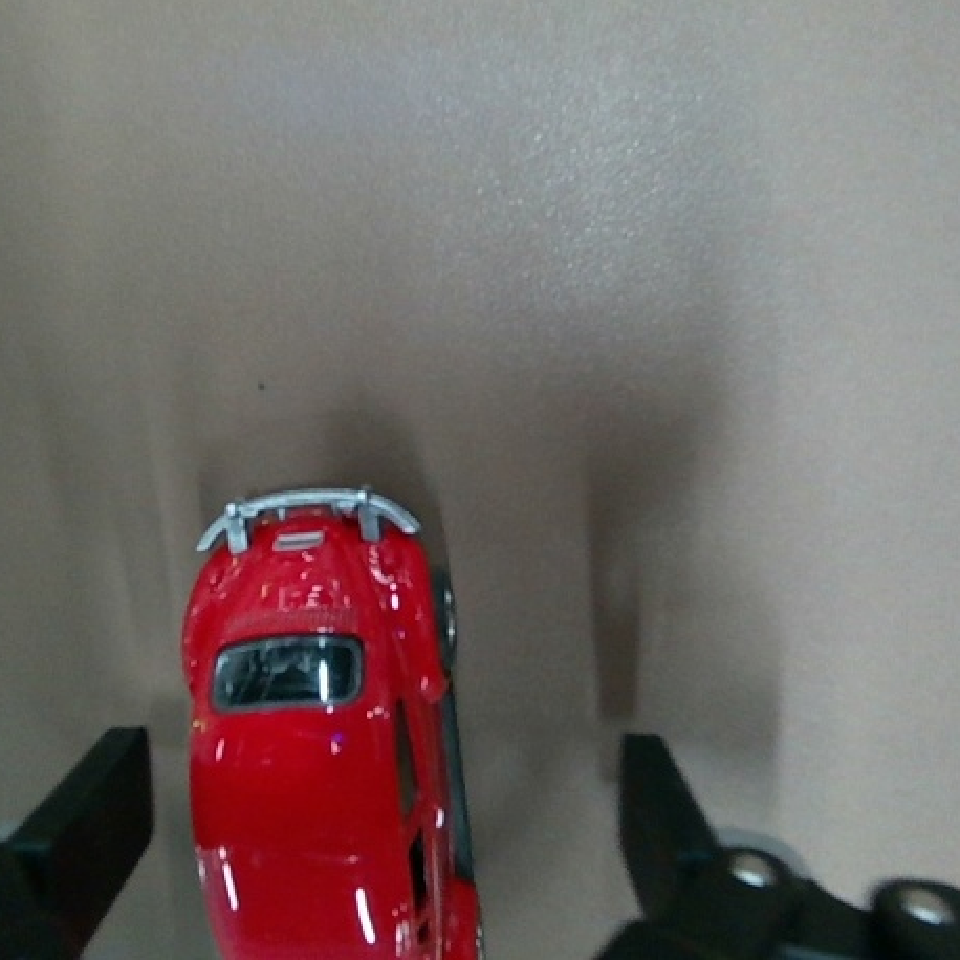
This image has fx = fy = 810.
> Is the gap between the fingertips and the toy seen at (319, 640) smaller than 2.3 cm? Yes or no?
no
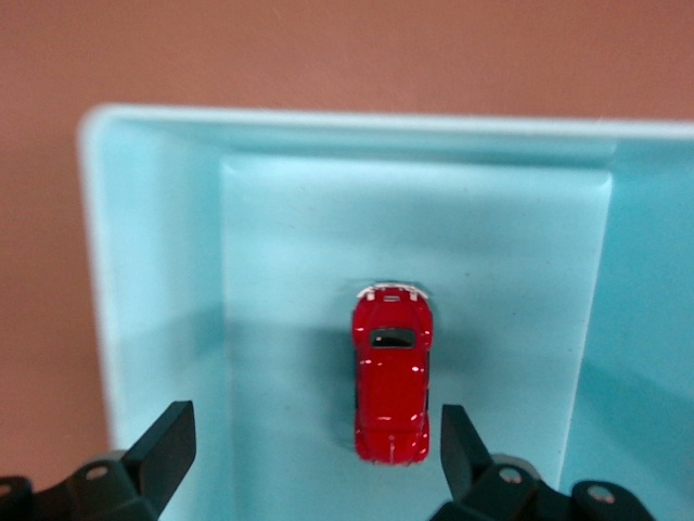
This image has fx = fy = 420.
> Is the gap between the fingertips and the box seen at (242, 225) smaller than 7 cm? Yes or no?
no
